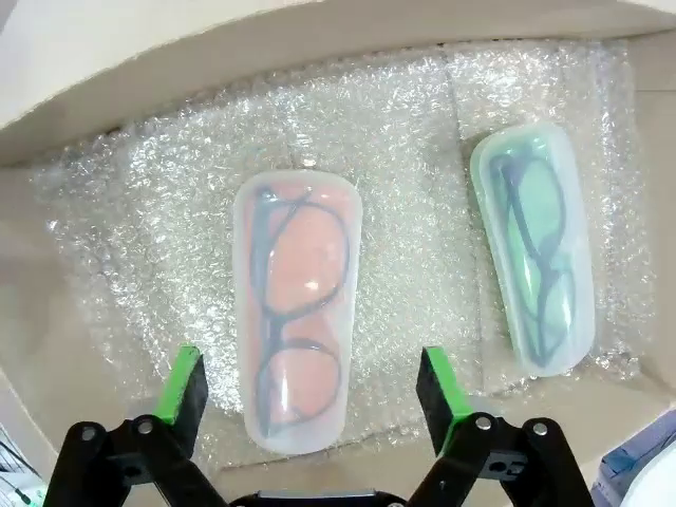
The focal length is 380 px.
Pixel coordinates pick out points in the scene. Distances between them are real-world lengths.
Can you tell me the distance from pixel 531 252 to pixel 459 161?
66 mm

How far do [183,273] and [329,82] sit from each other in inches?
4.99

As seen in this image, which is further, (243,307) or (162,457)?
(243,307)

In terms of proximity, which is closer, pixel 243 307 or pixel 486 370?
pixel 243 307

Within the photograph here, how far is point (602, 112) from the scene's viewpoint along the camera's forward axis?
195mm

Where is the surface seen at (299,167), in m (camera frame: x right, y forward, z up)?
(-0.020, 0.190, 0.048)

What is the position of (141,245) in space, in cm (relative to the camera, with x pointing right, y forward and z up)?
(-10.7, 18.8, 0.8)

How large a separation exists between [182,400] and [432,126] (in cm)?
17.5

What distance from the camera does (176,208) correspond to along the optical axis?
186mm

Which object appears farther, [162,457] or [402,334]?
[402,334]

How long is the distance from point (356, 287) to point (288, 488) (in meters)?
0.14

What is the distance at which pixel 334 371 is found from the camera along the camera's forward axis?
0.22 m

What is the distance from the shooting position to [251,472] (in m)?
0.24

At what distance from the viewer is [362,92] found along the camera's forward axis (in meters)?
0.18

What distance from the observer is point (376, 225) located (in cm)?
20.7

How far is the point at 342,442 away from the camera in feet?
0.81

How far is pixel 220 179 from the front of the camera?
0.18m

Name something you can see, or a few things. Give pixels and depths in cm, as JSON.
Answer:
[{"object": "pink case", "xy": [298, 318], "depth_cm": 20.7}, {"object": "green case", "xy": [533, 248], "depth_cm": 19.8}, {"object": "bubble wrap", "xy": [412, 138], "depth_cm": 19.4}]
